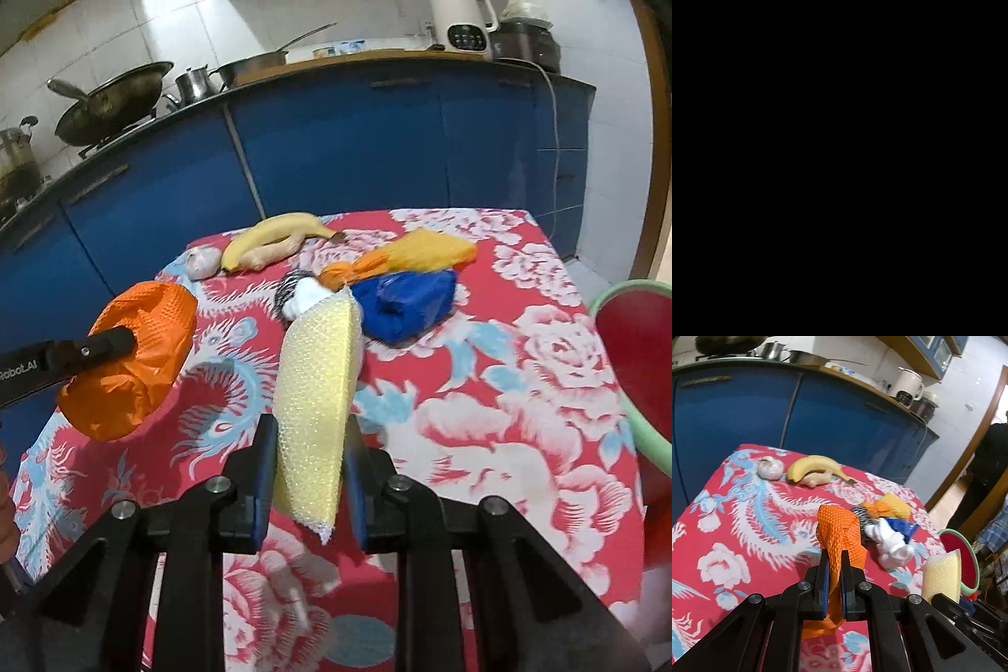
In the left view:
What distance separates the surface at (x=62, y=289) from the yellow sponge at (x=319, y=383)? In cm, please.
~71.6 centimetres

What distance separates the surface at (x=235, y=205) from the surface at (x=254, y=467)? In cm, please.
~60.5 centimetres

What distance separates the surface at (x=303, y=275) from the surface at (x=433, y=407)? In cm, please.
~15.2 centimetres

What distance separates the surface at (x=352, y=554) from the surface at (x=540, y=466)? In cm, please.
~12.1 centimetres

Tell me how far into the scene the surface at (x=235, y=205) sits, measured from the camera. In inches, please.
That's 22.8 inches.

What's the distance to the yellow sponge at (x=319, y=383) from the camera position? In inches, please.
Roughly 4.1 inches from the viewpoint.

